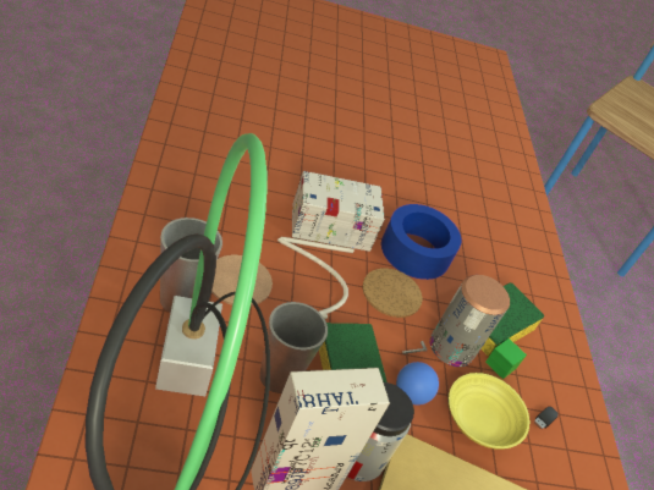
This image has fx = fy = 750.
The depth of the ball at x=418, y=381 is 91 cm.
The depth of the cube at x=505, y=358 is 99 cm.
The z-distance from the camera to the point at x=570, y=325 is 112 cm.
